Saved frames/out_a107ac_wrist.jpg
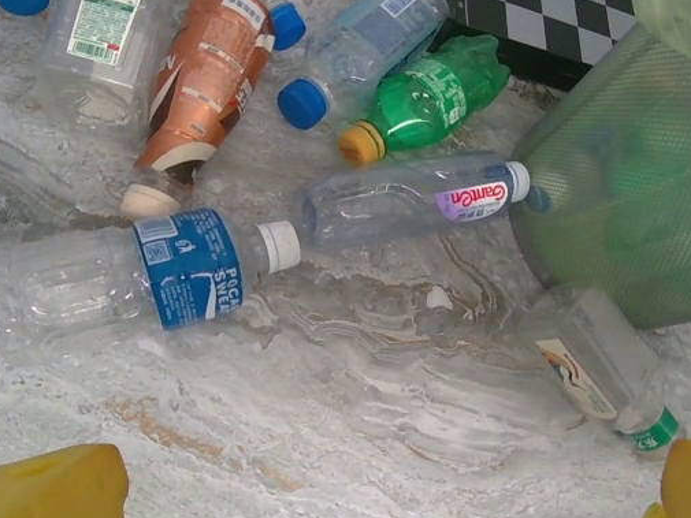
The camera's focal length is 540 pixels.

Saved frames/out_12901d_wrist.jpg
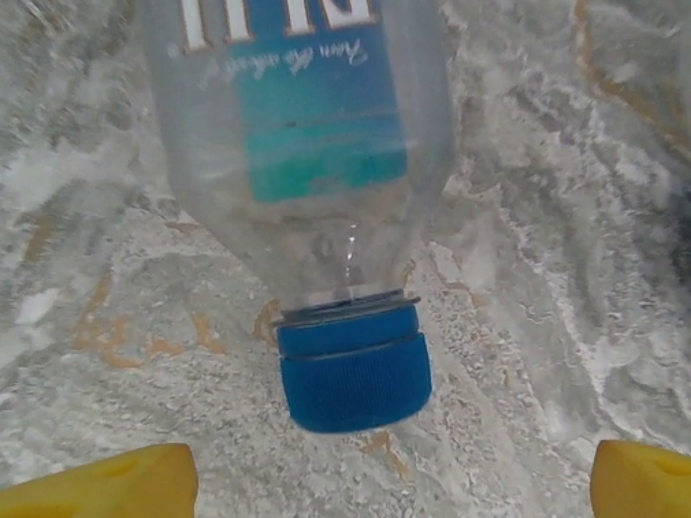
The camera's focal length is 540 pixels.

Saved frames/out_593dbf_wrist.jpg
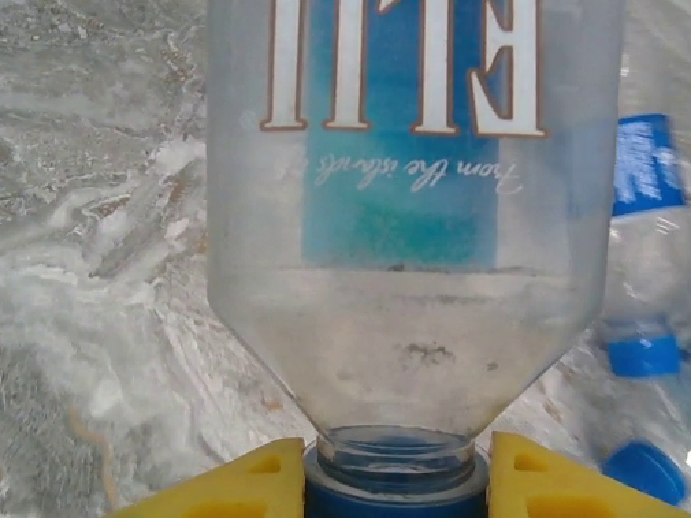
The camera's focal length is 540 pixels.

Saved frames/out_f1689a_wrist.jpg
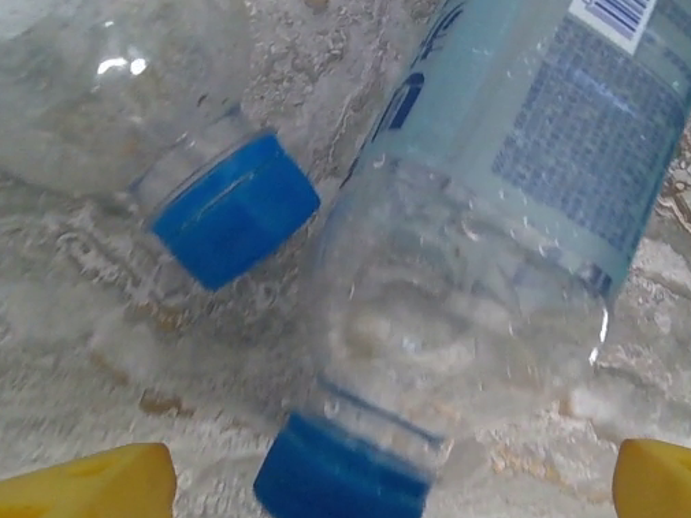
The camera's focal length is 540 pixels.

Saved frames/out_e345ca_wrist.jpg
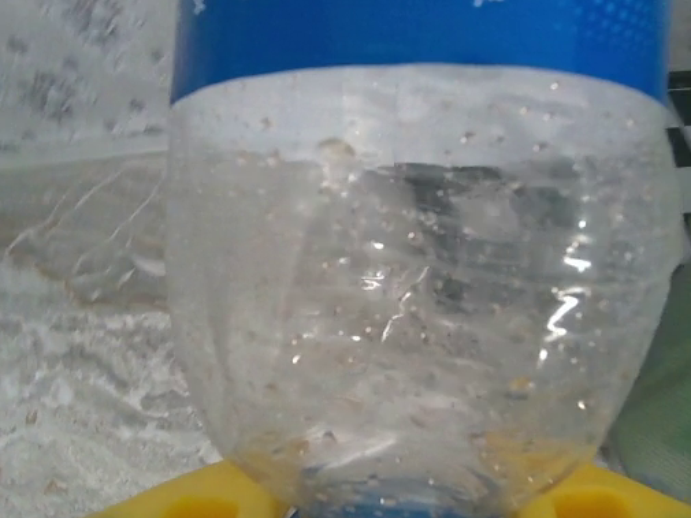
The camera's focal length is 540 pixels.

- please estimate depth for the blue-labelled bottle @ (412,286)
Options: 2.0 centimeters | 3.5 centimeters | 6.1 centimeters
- 6.1 centimeters
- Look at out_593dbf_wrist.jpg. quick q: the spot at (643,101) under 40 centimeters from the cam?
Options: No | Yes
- Yes
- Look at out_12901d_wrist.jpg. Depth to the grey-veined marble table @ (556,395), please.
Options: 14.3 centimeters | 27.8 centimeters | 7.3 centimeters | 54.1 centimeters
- 14.3 centimeters
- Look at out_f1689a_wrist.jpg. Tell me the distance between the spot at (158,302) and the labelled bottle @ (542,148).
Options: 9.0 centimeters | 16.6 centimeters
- 9.0 centimeters
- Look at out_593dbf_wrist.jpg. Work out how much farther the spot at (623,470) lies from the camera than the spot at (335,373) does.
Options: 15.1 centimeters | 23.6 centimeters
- 15.1 centimeters
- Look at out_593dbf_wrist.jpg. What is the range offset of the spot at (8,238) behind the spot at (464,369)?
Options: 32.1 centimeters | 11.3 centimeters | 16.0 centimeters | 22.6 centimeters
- 16.0 centimeters
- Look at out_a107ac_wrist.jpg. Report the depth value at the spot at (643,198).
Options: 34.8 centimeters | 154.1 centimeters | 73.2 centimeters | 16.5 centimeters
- 34.8 centimeters
